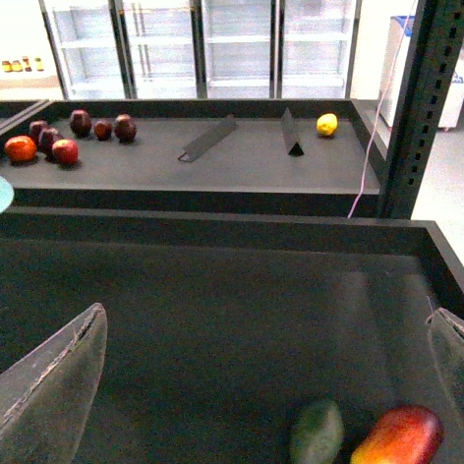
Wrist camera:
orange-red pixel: (397, 437)
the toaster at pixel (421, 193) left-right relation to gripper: toaster not visible
